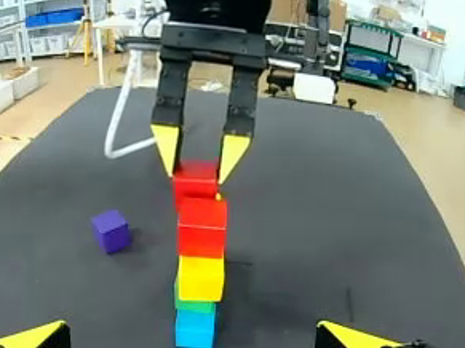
**Question:** will need to grip the centred yellow cube located at 200,275, how wide is it
Measure in centimetres.
**Answer:** 3.1 centimetres

**Question:** Is it the purple cube located at 111,229 or the centred yellow cube located at 200,275 that's closer to the camera?
**Answer:** The centred yellow cube

**Question:** Width across the red cube located at 203,216, please. Measure in centimetres.
**Answer:** 3.0 centimetres

**Question:** In three-dimensional space, how far apart are the purple cube located at 111,229 and the centred yellow cube located at 200,275, in centimetres?
**Answer:** 14.4 centimetres

**Question:** The red cube located at 203,216 — depth, in centimetres?
**Answer:** 21.9 centimetres

